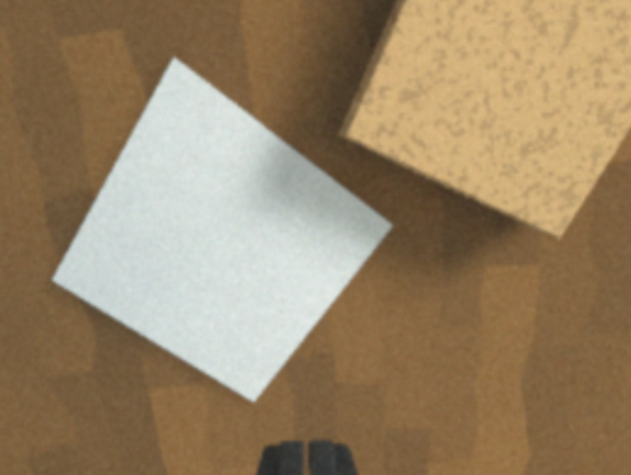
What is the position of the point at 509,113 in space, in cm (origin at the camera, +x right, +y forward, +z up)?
(6.3, 16.9, 3.9)

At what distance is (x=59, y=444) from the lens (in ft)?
0.725

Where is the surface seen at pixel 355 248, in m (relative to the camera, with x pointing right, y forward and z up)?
(0.016, 0.203, -0.006)

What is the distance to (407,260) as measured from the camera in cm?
20.7

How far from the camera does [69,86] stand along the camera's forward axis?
0.623ft

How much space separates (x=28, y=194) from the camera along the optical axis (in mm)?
197

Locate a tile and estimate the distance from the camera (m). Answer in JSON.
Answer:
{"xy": [218, 236], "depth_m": 0.200}

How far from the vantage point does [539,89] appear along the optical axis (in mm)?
168

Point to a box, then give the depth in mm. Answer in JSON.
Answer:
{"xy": [549, 18], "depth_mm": 164}

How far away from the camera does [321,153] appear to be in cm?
19.8

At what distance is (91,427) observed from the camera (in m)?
0.220

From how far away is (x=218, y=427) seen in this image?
22.2cm
